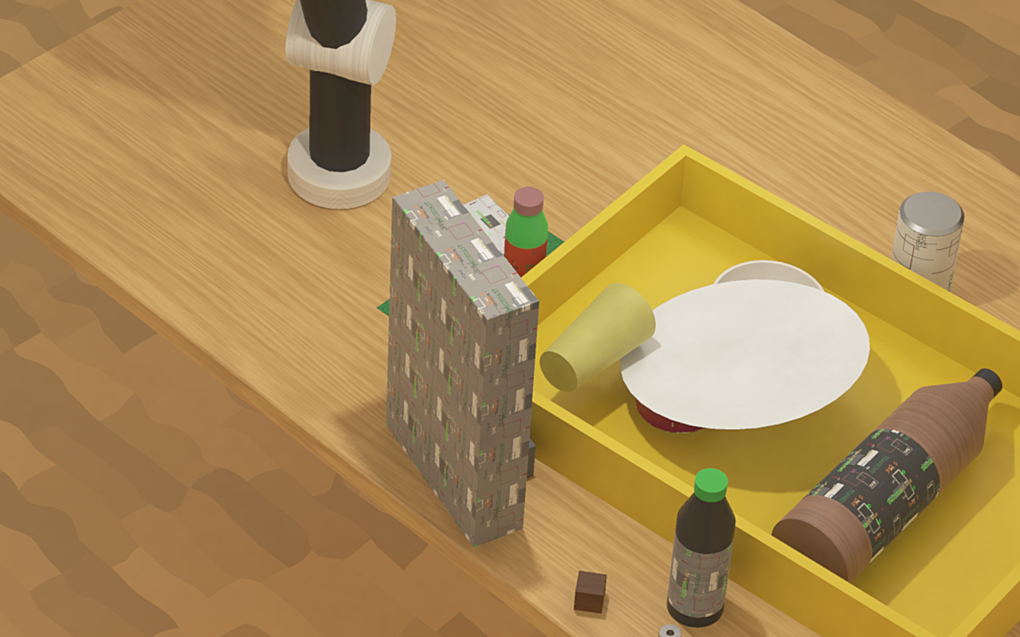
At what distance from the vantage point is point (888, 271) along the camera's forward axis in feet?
10.971

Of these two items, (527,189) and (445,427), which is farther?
(527,189)

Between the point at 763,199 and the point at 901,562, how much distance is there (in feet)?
1.489

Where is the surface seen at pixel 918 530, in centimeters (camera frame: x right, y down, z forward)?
(39.5, 20.5, 318.3)

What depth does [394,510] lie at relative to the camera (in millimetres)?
3200

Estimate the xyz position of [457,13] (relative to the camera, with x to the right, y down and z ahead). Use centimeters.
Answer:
(-5.9, -34.5, 372.0)

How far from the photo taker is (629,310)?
127.48 inches

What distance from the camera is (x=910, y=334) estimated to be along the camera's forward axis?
3373mm

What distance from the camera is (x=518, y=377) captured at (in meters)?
3.008

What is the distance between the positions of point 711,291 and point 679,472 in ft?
0.723

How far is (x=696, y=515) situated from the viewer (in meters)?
2.995

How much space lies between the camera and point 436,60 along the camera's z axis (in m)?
3.658

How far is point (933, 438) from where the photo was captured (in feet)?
10.355

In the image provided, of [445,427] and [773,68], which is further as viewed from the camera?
[773,68]

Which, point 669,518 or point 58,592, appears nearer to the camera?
point 669,518

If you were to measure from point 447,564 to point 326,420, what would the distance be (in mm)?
741

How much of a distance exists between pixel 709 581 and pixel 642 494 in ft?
0.468
